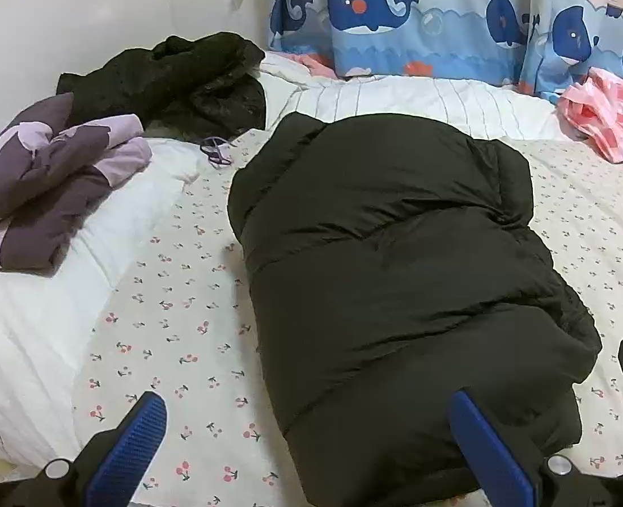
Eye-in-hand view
- the surface at (141, 116) to the cherry-print bed sheet at (170, 326) dist: 56.1 cm.
- the surface at (89, 277) → the crumpled black garment at (176, 76) length: 52.0 cm.
- farther object (the cherry-print bed sheet at (170, 326) | the crumpled black garment at (176, 76)): The crumpled black garment.
- line length the surface at (153, 264) to the folded purple quilted garment at (40, 184): 18.6 cm.
- closest to lens, the surface at (153, 264) or the folded purple quilted garment at (40, 184): The folded purple quilted garment at (40, 184).
- the surface at (141, 116) z distance from camera: 67.5 cm.
- measured depth of the surface at (89, 277): 35.6 cm.
- camera-nearest of the surface at (22, 318) and the surface at (567, 149): The surface at (22, 318).
